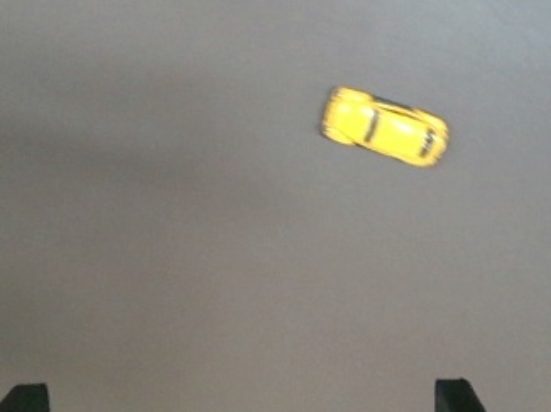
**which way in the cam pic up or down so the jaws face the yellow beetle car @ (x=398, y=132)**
In image space, the end effector points at the yellow beetle car @ (x=398, y=132) after moving up.

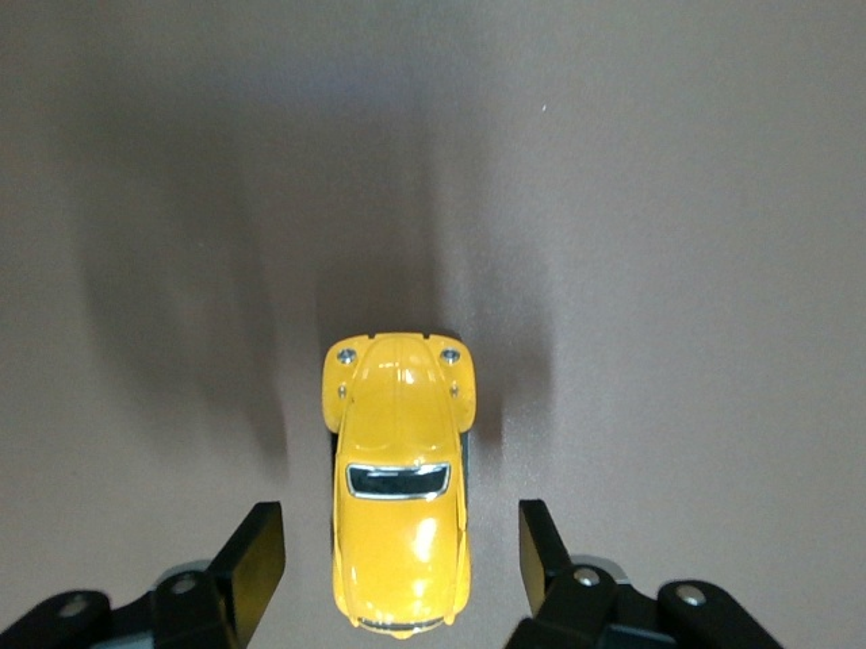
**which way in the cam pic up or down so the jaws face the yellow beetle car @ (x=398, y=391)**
In image space, the end effector points at the yellow beetle car @ (x=398, y=391) after moving up.

